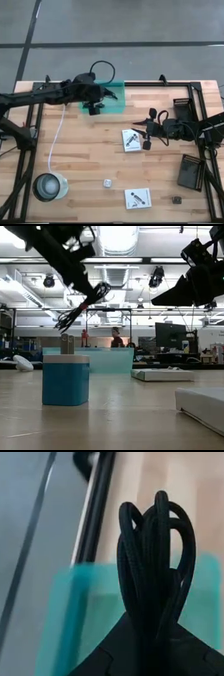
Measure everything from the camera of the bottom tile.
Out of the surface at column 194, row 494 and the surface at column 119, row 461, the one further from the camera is the surface at column 119, row 461.
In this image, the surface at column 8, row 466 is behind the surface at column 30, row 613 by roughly 0.8 m.
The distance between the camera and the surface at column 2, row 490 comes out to 2.3 m.
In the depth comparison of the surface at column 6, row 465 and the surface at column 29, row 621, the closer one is the surface at column 29, row 621.
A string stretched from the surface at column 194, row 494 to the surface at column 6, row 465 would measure 2.4 m.
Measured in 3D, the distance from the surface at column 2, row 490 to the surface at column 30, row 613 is 1.2 m.
